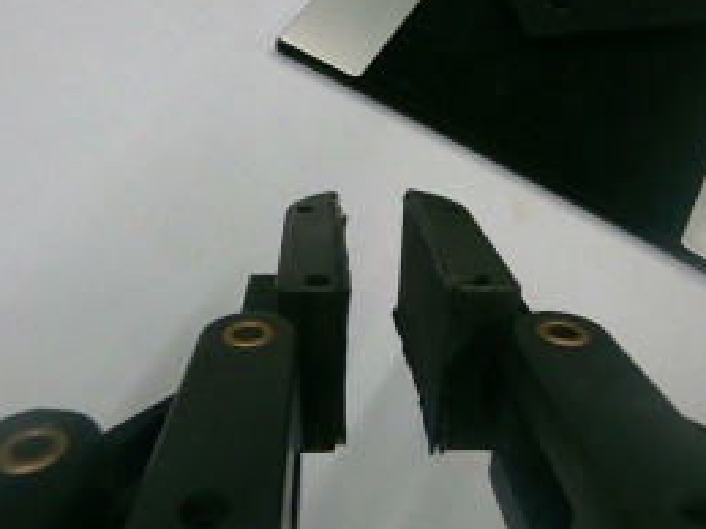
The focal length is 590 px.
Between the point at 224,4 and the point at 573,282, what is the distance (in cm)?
13.9

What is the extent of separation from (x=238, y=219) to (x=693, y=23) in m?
0.159

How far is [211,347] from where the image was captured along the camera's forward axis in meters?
0.072

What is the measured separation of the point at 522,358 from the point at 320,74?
0.437 feet

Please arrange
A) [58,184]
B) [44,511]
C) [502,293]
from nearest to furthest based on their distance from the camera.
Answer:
[44,511], [502,293], [58,184]

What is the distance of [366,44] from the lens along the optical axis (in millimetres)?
187

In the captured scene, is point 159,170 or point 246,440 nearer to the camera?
point 246,440

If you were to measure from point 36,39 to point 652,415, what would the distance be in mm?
194

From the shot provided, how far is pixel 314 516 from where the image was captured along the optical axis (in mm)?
126

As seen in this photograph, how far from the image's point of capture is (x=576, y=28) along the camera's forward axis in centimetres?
18.7

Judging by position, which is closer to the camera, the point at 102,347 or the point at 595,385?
the point at 595,385

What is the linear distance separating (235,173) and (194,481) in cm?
12.1

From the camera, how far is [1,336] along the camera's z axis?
13.7cm

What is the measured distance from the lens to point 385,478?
0.131 m

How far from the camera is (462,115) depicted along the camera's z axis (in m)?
0.177

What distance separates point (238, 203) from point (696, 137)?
0.139m

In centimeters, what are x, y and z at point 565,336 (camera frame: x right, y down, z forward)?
(2.8, 1.0, 8.0)

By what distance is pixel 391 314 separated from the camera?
149mm

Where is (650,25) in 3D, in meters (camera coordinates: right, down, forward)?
(0.095, -0.076, 0.192)

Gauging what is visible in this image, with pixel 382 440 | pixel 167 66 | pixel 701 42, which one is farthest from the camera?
pixel 701 42

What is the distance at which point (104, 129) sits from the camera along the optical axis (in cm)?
16.7

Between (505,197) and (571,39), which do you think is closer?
(505,197)

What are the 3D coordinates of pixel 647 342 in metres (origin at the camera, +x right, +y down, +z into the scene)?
(0.075, 0.020, 0.153)
